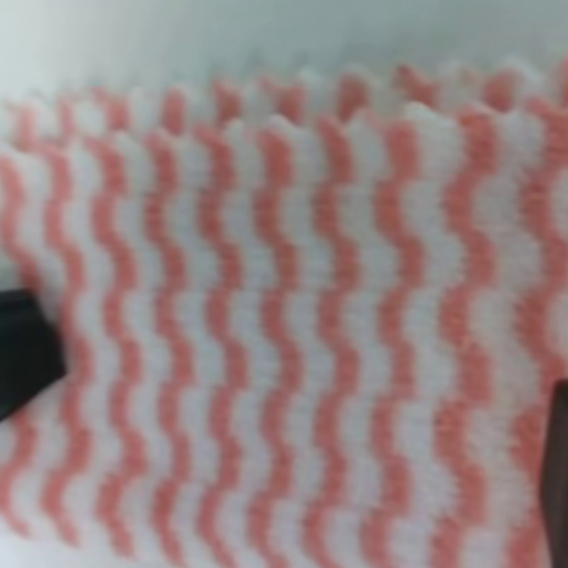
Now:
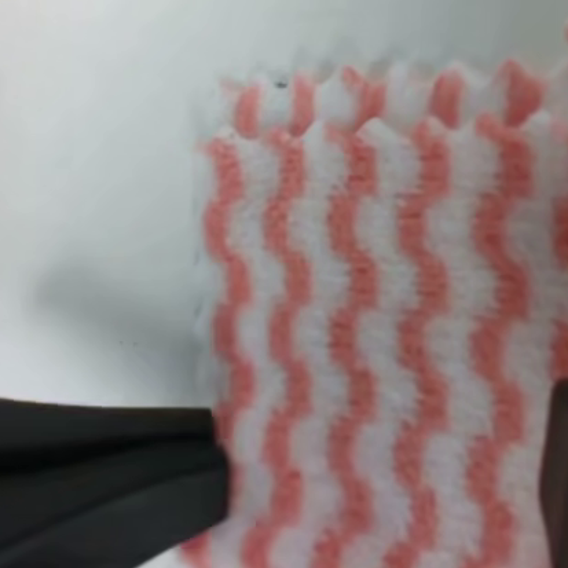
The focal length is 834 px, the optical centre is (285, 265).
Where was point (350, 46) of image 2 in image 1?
[102, 77]
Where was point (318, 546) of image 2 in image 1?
[109, 494]
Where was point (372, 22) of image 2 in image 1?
[116, 57]
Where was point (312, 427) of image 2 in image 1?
[98, 396]
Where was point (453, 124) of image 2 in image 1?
[180, 135]
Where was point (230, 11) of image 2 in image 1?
[8, 57]
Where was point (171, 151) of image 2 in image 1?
out of view
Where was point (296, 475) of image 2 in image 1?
[85, 437]
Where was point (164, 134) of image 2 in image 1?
out of view
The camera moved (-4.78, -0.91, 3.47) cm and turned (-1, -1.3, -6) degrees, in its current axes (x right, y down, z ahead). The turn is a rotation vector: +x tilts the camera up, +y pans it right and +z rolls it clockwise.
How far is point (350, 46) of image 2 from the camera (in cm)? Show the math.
Same point in image 1: (102, 77)
Lens distortion: small
Without the rotation = (102, 77) rotated by (1, 1.3, 6) degrees = (142, 45)
Disparity in x = 142 − 350 = -208 px
Pixels from centre = 142 − 285 = -143 px
Depth = (focal length × move right − pixels from centre × move ahead) ÷ disparity = (834 × (-4.78) − (-143) × 3.47) ÷ (-208) = (-3986.52 − (-496.21)) ÷ (-208) = -3490.31 ÷ (-208) = 16.8 cm
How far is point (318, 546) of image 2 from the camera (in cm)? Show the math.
Same point in image 1: (109, 494)
Lens distortion: small
Without the rotation = (109, 494) rotated by (1, 1.3, 6) degrees = (107, 459)
Disparity in x = 107 − 318 = -211 px
Pixels from centre = 107 − 285 = -178 px
Depth = (focal length × move right − pixels from centre × move ahead) ÷ disparity = (834 × (-4.78) − (-178) × 3.47) ÷ (-211) = (-3986.52 − (-617.66)) ÷ (-211) = -3368.86 ÷ (-211) = 16.0 cm
